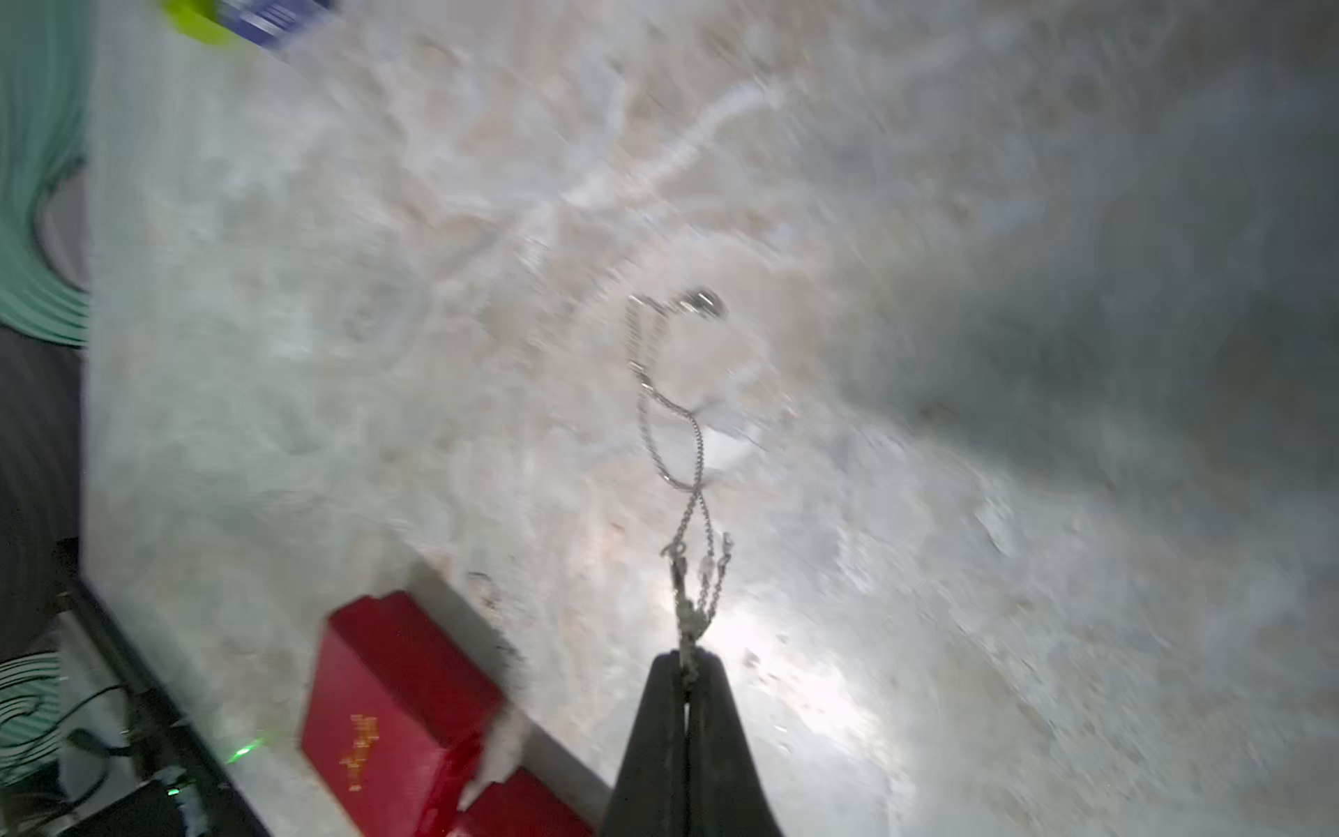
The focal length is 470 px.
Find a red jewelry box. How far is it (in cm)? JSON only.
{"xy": [402, 707], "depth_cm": 19.1}
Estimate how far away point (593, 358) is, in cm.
17.8
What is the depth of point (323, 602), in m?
0.27
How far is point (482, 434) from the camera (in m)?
0.20
